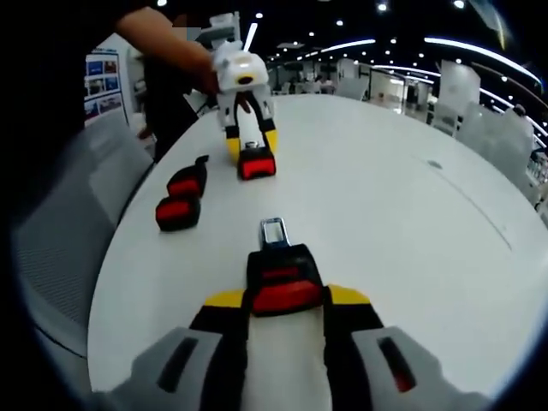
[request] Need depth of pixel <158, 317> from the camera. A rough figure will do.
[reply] 107 millimeters
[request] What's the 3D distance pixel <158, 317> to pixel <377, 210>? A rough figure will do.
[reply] 249 millimeters
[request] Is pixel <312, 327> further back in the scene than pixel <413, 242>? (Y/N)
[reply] N
